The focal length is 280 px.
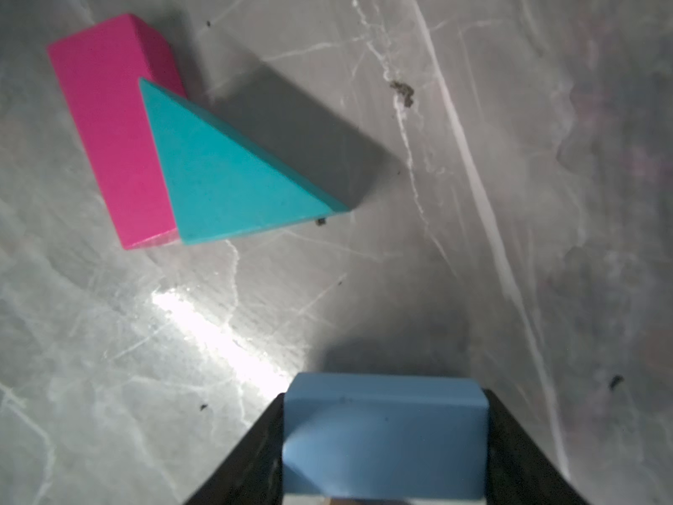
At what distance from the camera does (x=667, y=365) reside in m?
0.091

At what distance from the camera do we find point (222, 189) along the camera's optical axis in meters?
0.077

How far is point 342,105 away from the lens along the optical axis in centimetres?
9.7

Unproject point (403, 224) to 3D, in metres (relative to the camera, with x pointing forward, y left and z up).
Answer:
(0.099, -0.024, 0.009)

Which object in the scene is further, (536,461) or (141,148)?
(141,148)

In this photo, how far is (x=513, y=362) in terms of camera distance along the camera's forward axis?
0.098m

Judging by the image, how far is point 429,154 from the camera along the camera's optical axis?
0.312ft

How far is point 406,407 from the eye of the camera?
74 mm

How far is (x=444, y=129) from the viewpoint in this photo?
94 millimetres

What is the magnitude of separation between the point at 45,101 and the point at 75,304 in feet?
0.223

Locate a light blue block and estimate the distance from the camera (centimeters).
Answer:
[385, 438], 7.4 centimeters

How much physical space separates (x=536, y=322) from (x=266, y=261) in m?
0.100

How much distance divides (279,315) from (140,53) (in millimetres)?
86

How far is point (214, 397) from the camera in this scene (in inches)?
4.52

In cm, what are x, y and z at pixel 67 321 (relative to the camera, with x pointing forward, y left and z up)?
(11.9, 10.0, -2.4)

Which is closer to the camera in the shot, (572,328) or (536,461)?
(536,461)

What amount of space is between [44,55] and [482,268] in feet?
0.553

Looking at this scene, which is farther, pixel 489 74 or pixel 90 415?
pixel 90 415
